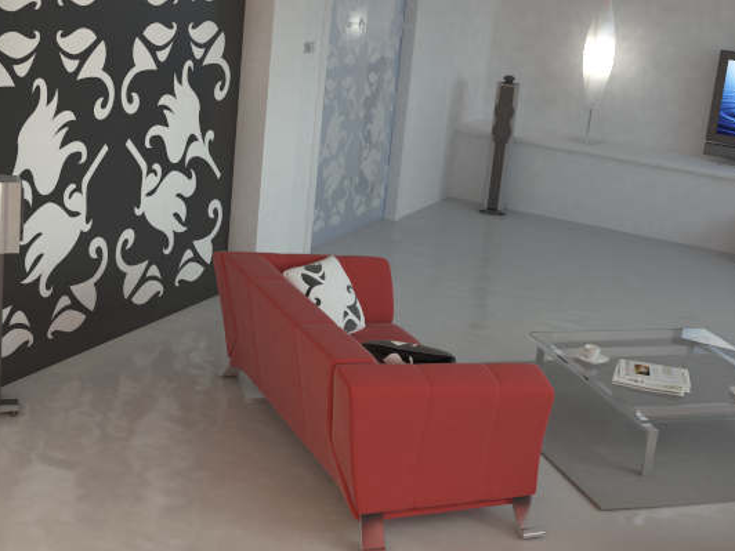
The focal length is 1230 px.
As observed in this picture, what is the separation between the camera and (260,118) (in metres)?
7.34

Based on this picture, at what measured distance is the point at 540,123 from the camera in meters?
11.1

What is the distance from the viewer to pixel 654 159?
10.1 meters

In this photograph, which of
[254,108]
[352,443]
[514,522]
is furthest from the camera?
[254,108]

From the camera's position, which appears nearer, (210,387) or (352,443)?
(352,443)

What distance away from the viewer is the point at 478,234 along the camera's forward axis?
977 centimetres

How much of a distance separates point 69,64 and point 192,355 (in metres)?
1.71

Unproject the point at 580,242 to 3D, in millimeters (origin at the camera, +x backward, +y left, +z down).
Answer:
(-9826, -1706, -267)

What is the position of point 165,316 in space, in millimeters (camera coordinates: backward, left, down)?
(-7172, 1185, 242)

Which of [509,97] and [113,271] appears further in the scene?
[509,97]

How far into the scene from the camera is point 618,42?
10.6 m

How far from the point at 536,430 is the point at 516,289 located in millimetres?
3441

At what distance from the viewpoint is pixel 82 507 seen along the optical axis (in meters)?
4.93

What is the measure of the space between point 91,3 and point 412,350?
2.44 m

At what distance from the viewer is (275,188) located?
7.62 m

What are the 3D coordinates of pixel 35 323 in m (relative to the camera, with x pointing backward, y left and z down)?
(-6.11, 1.66, 0.24)

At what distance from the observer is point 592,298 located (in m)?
8.37

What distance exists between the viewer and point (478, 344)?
7.26 metres

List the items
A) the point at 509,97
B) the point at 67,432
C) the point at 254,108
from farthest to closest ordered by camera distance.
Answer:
the point at 509,97 > the point at 254,108 > the point at 67,432

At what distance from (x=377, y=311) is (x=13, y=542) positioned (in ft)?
7.53

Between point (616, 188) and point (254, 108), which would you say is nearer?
point (254, 108)

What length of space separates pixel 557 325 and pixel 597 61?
11.1 ft

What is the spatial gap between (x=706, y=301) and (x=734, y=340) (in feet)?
2.61
